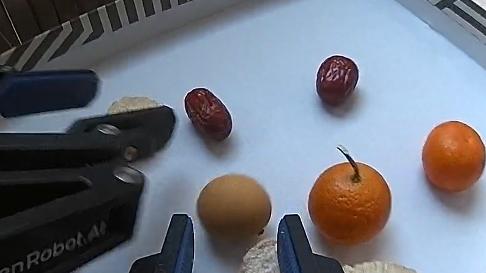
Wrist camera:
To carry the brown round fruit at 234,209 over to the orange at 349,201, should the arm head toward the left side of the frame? no
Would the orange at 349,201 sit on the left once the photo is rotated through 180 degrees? yes
